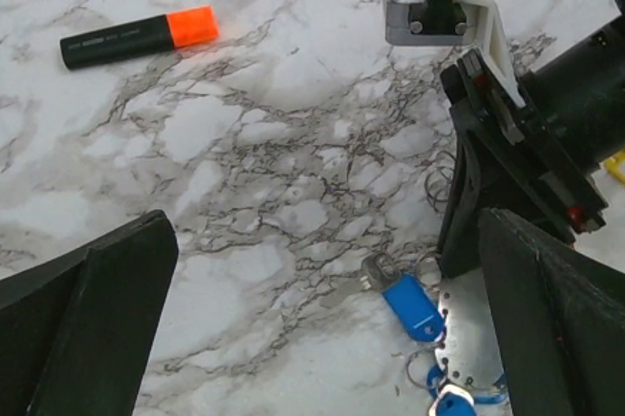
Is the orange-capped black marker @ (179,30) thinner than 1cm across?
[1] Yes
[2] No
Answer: 2
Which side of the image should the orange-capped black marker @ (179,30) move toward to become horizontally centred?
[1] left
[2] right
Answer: 2
